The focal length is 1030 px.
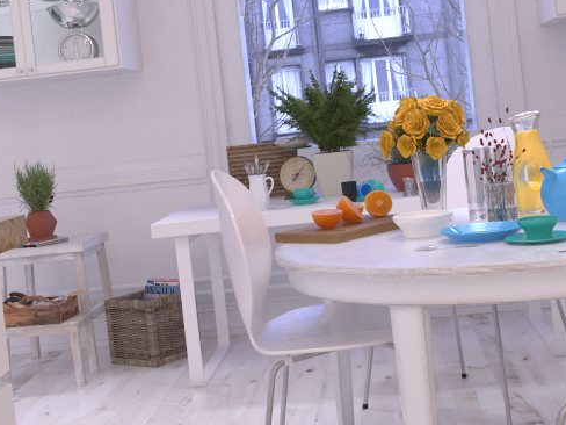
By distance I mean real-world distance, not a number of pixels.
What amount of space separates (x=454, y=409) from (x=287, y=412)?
1.78 feet

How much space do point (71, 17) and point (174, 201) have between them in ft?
3.19

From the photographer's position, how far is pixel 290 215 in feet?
12.1

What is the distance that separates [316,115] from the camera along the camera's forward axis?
4.03 meters

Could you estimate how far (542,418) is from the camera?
3.04m

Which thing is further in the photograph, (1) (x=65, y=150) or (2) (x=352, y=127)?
(1) (x=65, y=150)

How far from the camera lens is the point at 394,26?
7847 millimetres

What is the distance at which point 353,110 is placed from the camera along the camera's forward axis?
13.3ft

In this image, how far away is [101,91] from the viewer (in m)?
4.72

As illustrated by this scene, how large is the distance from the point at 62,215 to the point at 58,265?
234mm

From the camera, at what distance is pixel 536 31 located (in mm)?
4513

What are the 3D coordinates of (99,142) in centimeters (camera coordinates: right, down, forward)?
(-85, -33, 475)

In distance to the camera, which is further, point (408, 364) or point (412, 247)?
point (412, 247)

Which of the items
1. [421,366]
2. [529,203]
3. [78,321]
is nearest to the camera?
[421,366]

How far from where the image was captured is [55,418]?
3628 millimetres

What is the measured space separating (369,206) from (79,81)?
7.65 feet

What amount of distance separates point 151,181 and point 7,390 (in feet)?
10.7

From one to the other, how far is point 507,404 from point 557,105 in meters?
2.02

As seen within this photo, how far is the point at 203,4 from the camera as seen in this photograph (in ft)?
15.2

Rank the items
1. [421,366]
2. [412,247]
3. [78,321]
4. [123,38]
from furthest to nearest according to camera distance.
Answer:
1. [123,38]
2. [78,321]
3. [412,247]
4. [421,366]

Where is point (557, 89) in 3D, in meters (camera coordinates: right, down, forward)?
(1.22, -0.54, 4.53)

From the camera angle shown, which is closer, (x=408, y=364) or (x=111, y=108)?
(x=408, y=364)

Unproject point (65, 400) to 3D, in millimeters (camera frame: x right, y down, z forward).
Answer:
(-806, 691, 3869)
